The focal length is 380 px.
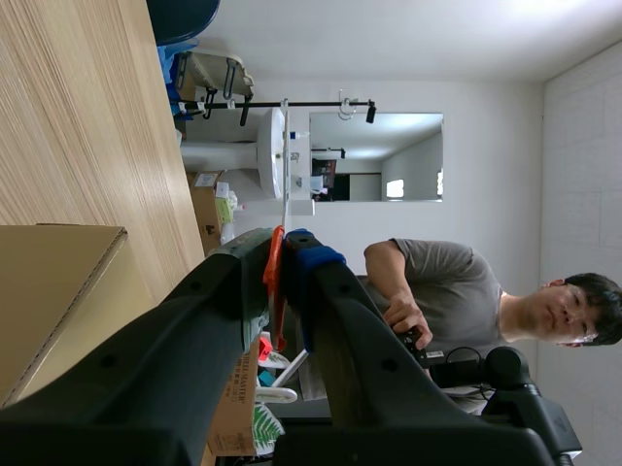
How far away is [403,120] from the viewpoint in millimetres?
2436

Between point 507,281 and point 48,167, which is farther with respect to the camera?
point 507,281

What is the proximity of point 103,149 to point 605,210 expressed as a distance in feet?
7.576

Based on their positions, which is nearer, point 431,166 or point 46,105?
point 46,105

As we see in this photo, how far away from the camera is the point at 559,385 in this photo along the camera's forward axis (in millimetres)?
2342

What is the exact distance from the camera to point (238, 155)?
2220 millimetres

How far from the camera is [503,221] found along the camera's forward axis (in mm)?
2451

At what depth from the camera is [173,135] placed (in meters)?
0.500

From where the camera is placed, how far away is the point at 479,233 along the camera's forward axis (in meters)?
2.465

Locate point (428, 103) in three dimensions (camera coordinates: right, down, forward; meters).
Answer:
(0.704, -0.805, 2.391)

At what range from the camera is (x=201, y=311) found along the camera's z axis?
7.9 cm

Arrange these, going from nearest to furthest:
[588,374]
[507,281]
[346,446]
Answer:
1. [346,446]
2. [588,374]
3. [507,281]

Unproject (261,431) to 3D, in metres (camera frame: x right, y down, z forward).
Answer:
(-0.102, 0.376, 0.703)

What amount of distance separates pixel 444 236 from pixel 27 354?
8.336 ft

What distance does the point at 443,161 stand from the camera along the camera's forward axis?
2425 millimetres

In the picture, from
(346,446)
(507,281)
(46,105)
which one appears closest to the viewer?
(346,446)

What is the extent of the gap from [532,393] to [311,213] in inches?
61.13

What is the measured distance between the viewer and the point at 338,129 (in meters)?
2.552

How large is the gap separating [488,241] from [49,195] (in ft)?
8.420

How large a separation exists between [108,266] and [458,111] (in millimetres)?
2566

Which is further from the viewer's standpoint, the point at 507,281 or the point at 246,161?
the point at 507,281

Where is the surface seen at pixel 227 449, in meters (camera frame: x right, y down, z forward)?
(-0.158, 0.389, 0.668)

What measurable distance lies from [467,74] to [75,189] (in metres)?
2.433
